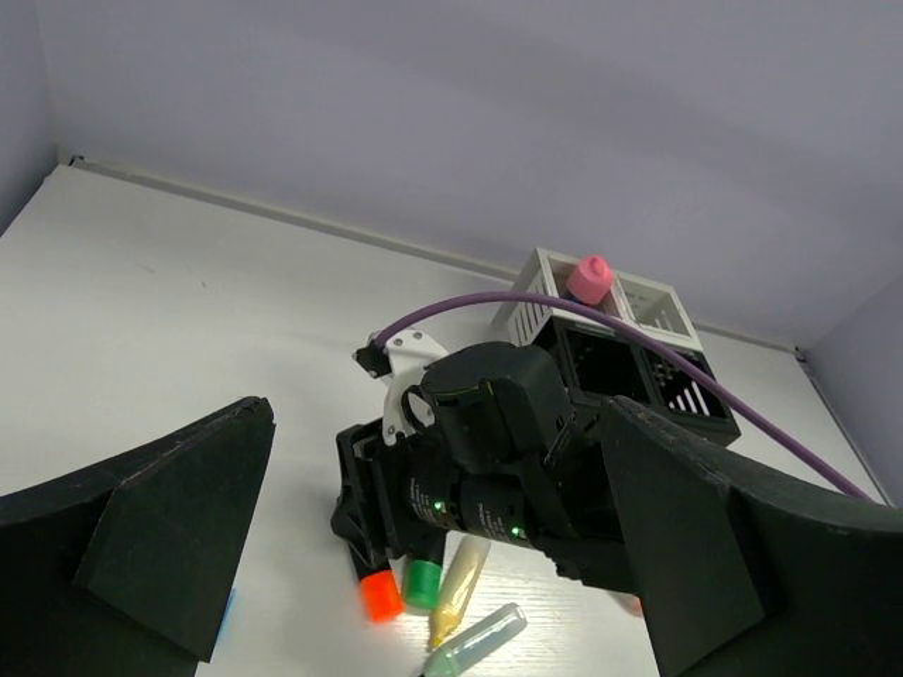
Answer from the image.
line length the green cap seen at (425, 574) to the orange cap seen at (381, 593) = 0.039 meters
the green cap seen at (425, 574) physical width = 0.028 meters
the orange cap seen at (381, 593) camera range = 0.417 meters
